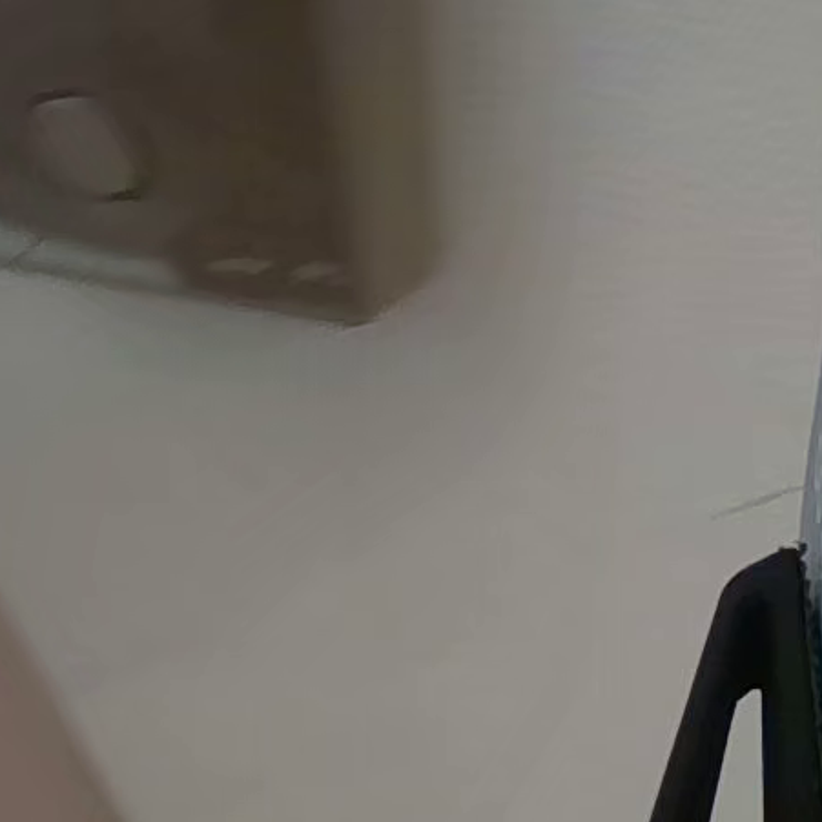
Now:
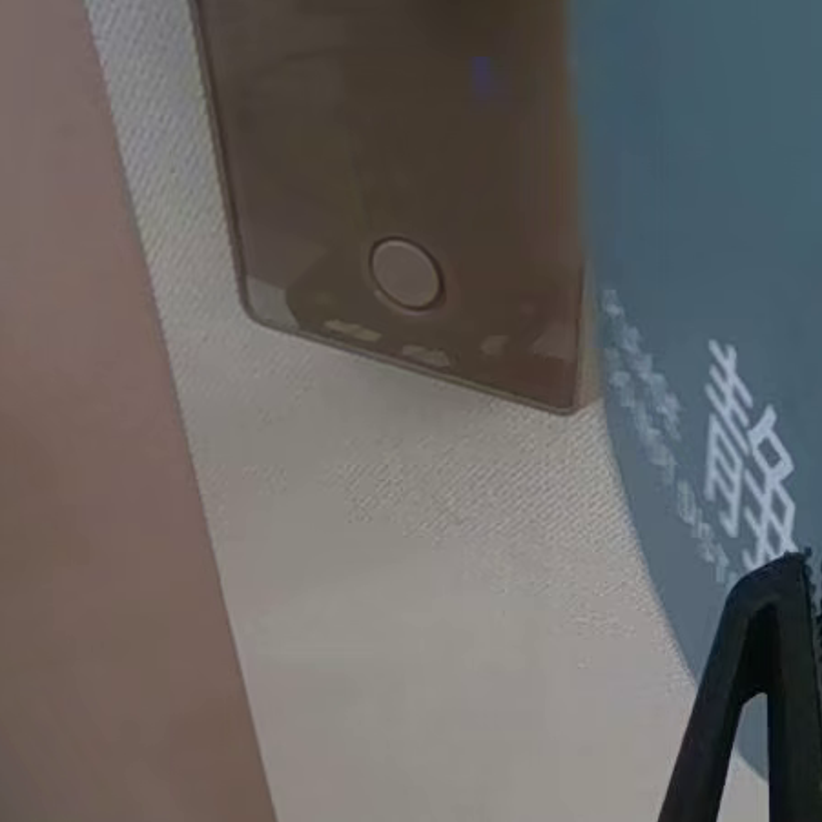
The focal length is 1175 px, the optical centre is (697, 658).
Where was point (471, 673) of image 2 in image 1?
[305, 733]
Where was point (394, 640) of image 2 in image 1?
[202, 707]
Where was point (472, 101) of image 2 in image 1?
out of view
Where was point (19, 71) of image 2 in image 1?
out of view
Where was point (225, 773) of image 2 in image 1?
out of view
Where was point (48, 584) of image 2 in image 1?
out of view
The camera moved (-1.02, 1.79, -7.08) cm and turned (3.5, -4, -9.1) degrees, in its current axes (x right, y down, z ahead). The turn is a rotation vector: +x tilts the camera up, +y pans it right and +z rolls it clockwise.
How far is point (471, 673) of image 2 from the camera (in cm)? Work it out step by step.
Match in image 1: (305, 733)
Lens distortion: small
With the camera's turn undone = (305, 733) rotated by (-3.5, 4, 9.1) degrees = (380, 747)
Shift in x = 380 - 471 = -91 px
Pixels from centre = 380 - 697 = -317 px
Depth = (focal length * move right - pixels from centre * move ahead) / shift = (1175 * (-1.02) - (-317) * (-7.08)) / (-91) = (-1198.5 - 2244.36) / (-91) = -3442.86 / (-91) = 37.8 cm
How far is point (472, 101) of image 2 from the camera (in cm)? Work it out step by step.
Match in image 1: out of view, so can't triangulate
Estimated depth ≈ 21.9 cm
